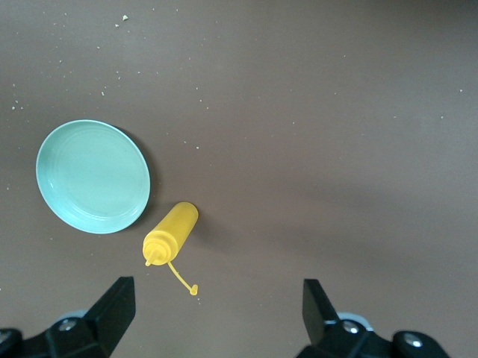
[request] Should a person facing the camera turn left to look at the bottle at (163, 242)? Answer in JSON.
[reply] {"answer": "no"}
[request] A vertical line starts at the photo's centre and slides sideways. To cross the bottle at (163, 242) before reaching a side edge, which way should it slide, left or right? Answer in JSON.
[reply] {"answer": "left"}
